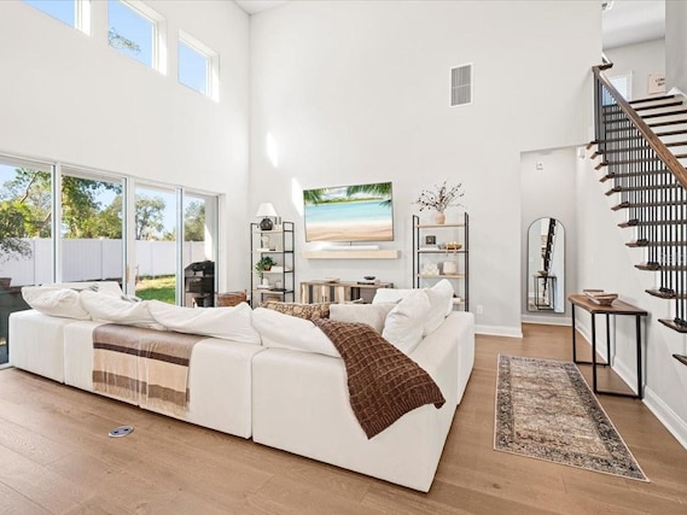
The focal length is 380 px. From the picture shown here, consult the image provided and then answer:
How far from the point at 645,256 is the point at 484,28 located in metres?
4.09

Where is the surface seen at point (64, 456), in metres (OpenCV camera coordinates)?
(-1.59, 1.13, 2.10)

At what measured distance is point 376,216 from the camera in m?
6.15

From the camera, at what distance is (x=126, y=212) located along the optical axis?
514 cm

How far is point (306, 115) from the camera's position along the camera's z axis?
686 centimetres

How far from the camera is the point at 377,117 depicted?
20.6ft

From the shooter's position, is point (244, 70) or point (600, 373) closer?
point (600, 373)

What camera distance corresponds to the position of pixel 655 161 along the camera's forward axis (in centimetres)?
315

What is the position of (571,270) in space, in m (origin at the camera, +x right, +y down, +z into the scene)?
(3.69, 0.21, 6.27)

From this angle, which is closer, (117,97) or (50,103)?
(50,103)

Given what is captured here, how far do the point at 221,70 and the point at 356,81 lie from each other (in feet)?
8.08

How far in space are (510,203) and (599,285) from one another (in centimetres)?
154

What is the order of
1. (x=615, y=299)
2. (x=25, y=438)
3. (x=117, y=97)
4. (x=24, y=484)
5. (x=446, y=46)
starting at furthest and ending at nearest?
(x=446, y=46)
(x=117, y=97)
(x=615, y=299)
(x=25, y=438)
(x=24, y=484)

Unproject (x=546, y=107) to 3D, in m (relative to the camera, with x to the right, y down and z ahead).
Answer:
(2.76, -2.05, 5.26)

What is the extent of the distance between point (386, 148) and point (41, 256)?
4.93 metres

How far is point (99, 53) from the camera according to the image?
4.68 meters

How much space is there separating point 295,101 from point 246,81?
122 centimetres

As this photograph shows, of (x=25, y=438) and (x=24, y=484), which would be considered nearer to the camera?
(x=24, y=484)

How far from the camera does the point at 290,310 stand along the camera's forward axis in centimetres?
239

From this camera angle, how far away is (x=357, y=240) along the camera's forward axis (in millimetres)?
6324

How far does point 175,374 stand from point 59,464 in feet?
2.39

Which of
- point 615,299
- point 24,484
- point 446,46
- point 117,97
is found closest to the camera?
point 24,484

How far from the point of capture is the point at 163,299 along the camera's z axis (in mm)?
5800
